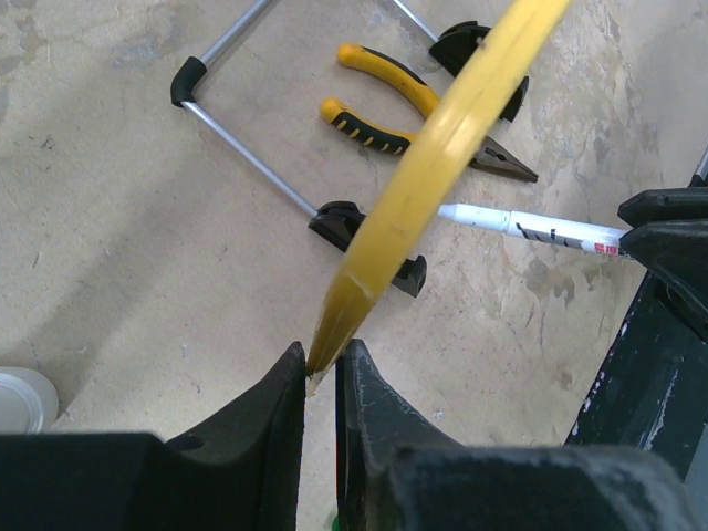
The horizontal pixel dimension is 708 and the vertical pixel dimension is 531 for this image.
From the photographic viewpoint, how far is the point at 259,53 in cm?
26.9

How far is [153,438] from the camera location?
1.43 inches

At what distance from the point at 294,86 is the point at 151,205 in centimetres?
10.6

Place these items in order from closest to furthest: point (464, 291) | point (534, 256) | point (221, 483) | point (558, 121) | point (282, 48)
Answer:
point (221, 483), point (282, 48), point (464, 291), point (534, 256), point (558, 121)

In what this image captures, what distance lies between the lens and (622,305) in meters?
0.363

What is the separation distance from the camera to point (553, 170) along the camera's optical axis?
351mm

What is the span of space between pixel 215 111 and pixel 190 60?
27 millimetres

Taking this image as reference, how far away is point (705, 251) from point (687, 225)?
10mm

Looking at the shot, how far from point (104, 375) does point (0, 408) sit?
64 mm

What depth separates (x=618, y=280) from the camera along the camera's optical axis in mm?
365

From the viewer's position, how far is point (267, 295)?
0.253 m

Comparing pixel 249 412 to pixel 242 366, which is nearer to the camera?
pixel 249 412

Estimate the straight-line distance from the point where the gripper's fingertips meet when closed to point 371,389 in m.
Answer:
0.049

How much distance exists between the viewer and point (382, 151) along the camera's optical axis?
290 mm

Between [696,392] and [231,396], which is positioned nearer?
[231,396]

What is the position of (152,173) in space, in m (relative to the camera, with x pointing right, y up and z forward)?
(-0.101, 0.046, 0.238)

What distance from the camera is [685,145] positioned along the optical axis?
0.421 meters

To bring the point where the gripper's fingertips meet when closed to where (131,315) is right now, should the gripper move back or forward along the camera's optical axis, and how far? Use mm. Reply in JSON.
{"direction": "forward", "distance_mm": 78}

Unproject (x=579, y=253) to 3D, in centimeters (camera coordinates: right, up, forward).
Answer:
(16.7, 0.9, 35.1)

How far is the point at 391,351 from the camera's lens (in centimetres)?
27.9

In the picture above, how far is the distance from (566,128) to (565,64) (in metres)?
0.053

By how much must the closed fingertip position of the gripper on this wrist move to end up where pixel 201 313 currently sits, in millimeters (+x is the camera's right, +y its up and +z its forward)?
(-69, 1, 91)

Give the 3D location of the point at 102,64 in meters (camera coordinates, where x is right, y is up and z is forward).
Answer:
(-0.125, 0.100, 0.235)

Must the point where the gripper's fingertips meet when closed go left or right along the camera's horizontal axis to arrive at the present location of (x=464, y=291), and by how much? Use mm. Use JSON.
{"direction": "right", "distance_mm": 78}

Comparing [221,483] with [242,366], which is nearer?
[221,483]

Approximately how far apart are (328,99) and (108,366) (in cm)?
18.0

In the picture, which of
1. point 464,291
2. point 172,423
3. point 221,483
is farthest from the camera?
point 464,291
